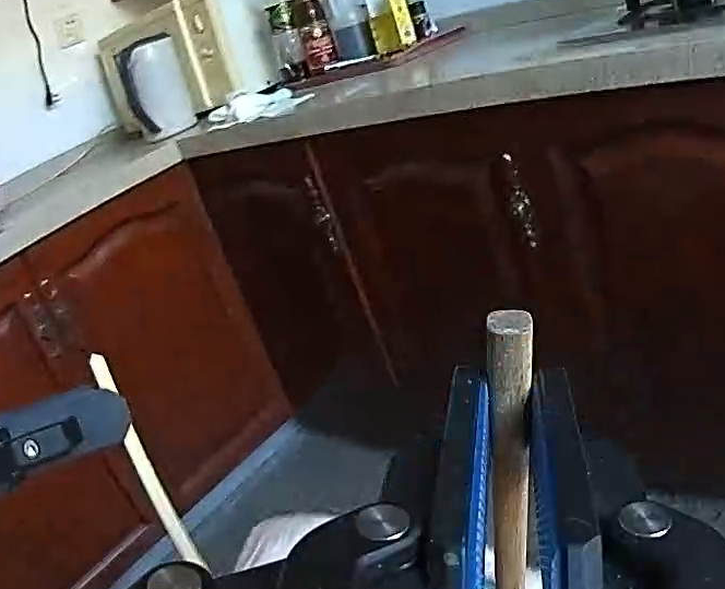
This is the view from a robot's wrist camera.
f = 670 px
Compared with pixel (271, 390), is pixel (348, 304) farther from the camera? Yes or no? No.
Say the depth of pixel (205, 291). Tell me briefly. Somewhere near 1.46 m.
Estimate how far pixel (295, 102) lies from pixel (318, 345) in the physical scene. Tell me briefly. Close to 0.53 m.
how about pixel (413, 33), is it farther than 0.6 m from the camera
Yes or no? Yes.
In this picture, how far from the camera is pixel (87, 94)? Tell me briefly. 1.75 m from the camera.
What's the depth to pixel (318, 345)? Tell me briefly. Approximately 1.45 m.
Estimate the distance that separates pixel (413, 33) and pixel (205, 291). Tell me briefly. Straight line: 0.71 m.
